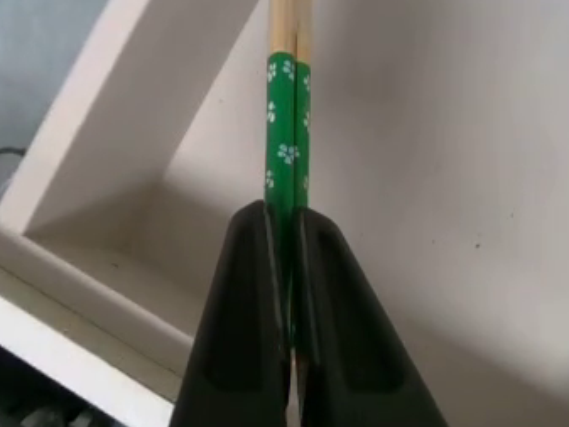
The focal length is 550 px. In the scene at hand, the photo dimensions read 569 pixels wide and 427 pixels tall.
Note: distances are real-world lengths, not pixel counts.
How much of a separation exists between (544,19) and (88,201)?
30.1 centimetres

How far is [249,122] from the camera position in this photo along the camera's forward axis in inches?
14.65

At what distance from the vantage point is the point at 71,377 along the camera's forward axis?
21.5 cm

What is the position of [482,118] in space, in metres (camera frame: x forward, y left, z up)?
(0.358, -0.122, 0.058)

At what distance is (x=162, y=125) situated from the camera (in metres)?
0.348

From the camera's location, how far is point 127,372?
213mm

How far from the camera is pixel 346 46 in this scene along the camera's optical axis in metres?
0.371

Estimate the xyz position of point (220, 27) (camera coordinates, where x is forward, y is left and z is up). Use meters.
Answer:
(0.356, 0.042, 0.118)

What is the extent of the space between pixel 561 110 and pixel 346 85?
0.131m

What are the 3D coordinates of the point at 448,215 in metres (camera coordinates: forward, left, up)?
(0.354, -0.101, -0.002)

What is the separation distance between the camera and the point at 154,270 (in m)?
0.364

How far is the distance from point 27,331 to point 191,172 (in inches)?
7.23

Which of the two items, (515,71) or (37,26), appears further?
(37,26)

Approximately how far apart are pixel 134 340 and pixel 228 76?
20.6cm

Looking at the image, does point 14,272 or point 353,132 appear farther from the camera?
point 353,132

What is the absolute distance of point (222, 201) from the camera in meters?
0.375

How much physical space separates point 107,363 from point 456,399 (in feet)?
0.770

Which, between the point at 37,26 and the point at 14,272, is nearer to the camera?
the point at 14,272

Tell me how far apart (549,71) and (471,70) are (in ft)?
0.151

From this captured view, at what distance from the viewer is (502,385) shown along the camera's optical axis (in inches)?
13.81

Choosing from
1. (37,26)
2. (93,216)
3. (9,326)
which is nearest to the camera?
(9,326)

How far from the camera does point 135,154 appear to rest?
1.095ft

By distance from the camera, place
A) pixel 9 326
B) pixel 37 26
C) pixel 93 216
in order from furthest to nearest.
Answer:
pixel 37 26 → pixel 93 216 → pixel 9 326
